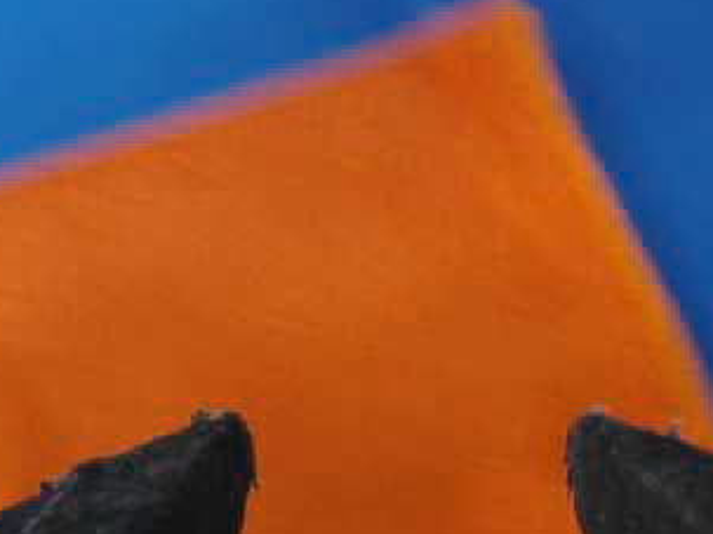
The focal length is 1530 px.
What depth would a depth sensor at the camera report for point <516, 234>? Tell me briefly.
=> About 0.332 metres from the camera.
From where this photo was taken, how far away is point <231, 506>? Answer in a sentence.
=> That's 0.154 metres.
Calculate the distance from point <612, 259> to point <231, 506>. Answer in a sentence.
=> I get 0.192 metres.
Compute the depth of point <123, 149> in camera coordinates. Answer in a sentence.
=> It's 0.344 metres away.
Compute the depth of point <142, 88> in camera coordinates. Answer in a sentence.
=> Its depth is about 0.357 metres.
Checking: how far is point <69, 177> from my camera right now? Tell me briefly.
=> Looks like 0.340 metres.
